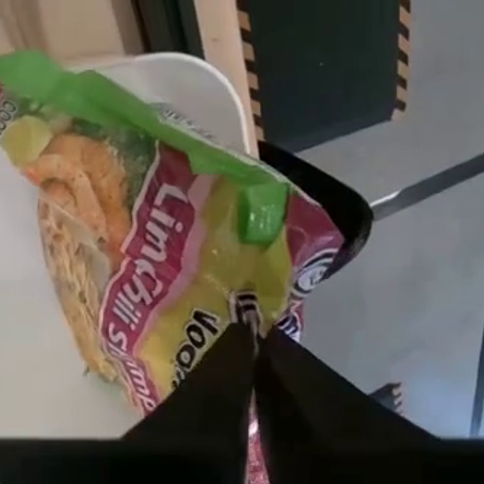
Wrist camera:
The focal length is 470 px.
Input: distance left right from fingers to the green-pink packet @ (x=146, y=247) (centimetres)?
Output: 2.5 centimetres left, approximately.
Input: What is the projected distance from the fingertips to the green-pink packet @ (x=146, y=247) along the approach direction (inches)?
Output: 0.5 inches along the approach axis.
